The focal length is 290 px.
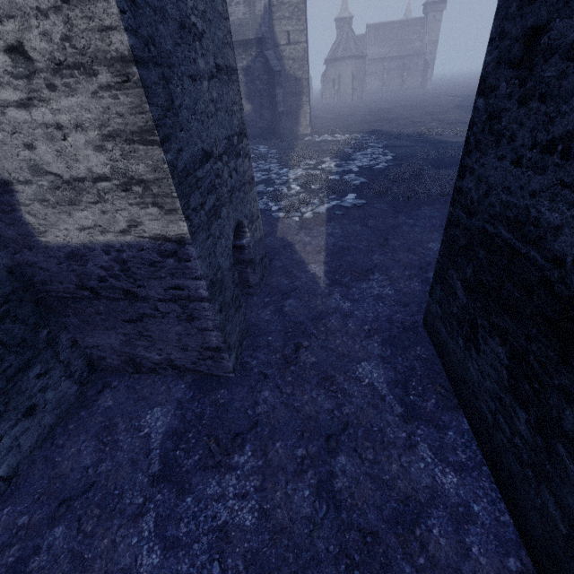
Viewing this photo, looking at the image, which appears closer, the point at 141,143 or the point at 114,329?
the point at 141,143

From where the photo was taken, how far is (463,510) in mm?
3045

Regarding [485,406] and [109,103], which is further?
[485,406]

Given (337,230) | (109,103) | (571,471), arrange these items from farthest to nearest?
1. (337,230)
2. (109,103)
3. (571,471)

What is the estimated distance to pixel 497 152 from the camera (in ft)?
9.63

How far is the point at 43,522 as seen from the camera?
3318mm

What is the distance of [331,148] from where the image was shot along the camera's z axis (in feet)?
60.6

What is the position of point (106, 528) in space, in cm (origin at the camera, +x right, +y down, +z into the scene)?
(-202, 271, 321)

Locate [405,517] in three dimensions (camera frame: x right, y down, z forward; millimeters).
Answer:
(1259, 2447, 3041)

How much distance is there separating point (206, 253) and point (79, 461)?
3.29 meters

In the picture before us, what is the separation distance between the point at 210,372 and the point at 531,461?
13.4 feet

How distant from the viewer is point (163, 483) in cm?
353

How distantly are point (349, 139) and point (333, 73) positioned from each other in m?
49.1

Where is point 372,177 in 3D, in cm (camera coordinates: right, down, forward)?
(398, -510, 1332)

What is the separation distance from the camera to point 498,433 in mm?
3104

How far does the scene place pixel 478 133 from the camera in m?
3.29

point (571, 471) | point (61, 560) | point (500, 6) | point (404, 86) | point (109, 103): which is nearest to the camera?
point (571, 471)

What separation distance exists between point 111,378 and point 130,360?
57cm

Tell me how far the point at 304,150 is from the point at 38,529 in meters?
20.0

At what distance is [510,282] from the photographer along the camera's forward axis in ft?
9.03

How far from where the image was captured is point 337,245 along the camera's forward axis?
8172mm

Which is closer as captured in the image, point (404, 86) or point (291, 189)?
point (291, 189)

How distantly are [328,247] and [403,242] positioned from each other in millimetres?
2049
